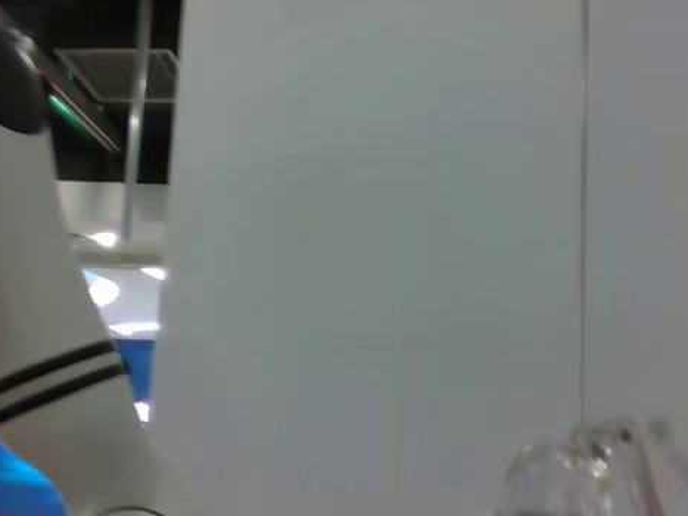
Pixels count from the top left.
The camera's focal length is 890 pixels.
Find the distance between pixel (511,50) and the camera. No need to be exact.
80 centimeters
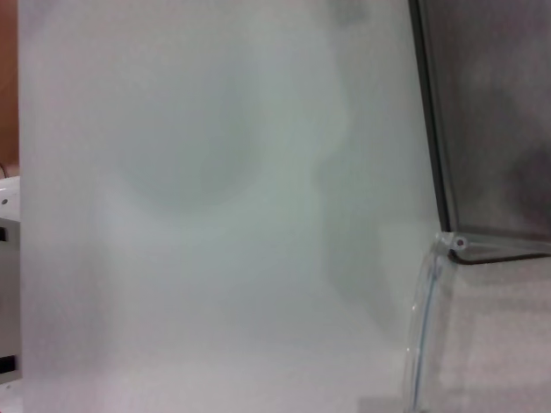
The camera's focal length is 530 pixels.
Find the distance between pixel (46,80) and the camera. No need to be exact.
28 centimeters
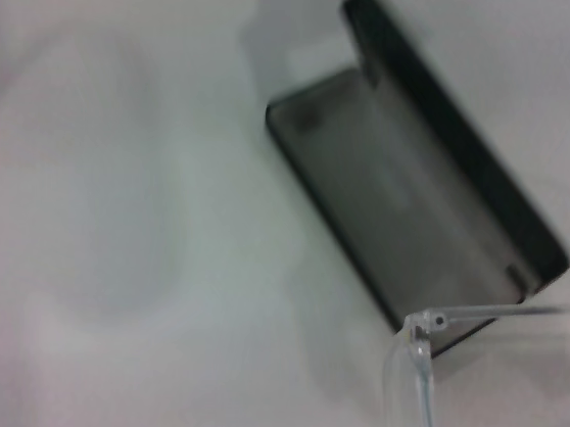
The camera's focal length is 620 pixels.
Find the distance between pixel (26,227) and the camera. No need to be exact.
33 centimeters
